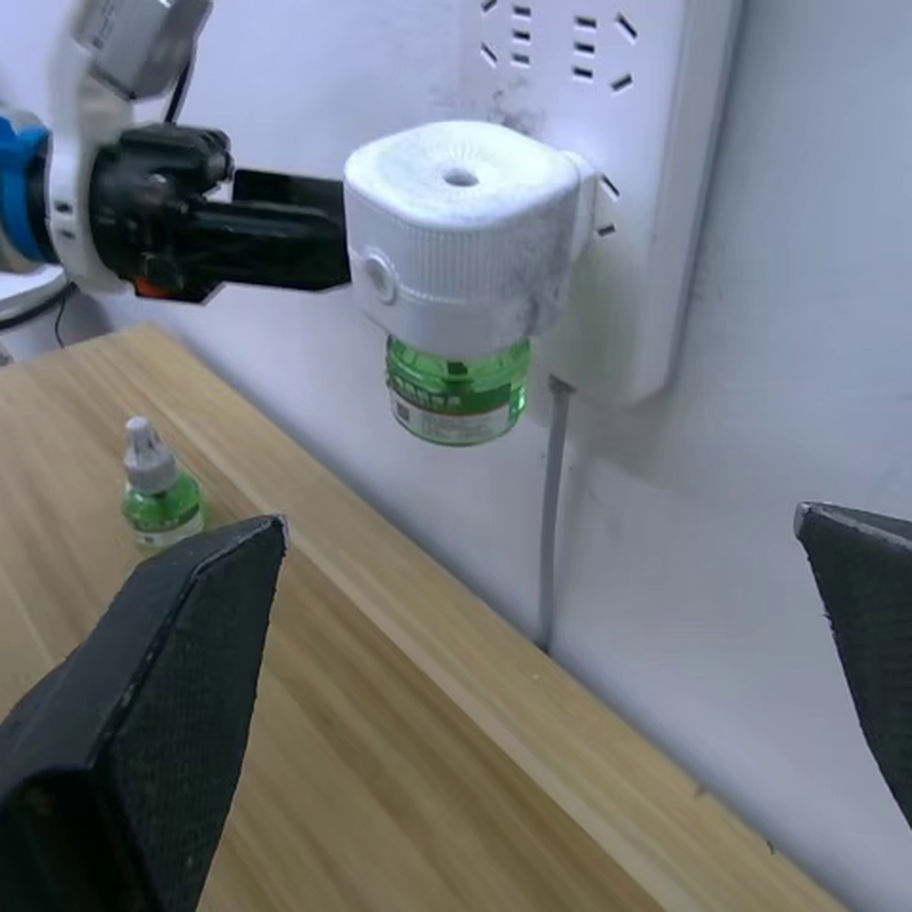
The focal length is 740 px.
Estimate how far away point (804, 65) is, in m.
0.20
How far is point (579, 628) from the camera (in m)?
0.39
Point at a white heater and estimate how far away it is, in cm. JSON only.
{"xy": [456, 226], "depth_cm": 17.4}
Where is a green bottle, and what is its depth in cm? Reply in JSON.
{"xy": [456, 390], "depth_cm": 21.1}
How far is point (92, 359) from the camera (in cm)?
60.0
